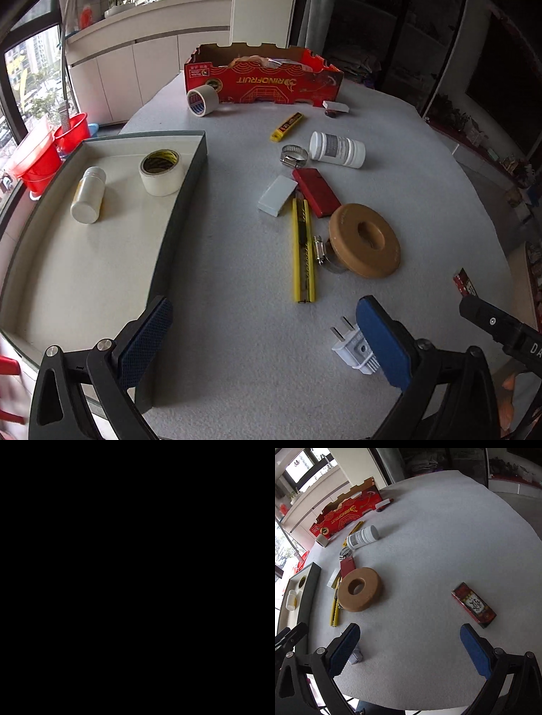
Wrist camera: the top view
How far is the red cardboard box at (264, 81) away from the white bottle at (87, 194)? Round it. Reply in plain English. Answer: The red cardboard box at (264, 81) and the white bottle at (87, 194) sit about 0.33 metres from each other.
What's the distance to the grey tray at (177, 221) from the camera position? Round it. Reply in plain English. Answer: The scene depth at the grey tray at (177, 221) is 0.18 metres.
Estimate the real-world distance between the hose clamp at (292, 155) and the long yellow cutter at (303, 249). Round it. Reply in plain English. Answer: distance from the hose clamp at (292, 155) to the long yellow cutter at (303, 249) is roughly 0.13 metres
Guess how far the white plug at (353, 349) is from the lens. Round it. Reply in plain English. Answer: Seen from the camera, the white plug at (353, 349) lies at a depth of 0.14 metres.
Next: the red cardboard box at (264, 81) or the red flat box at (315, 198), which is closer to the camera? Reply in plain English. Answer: When the red cardboard box at (264, 81) and the red flat box at (315, 198) are compared by distance to the camera, the closer is the red flat box.
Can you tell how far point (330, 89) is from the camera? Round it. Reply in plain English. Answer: The camera is separated from point (330, 89) by 0.37 metres.
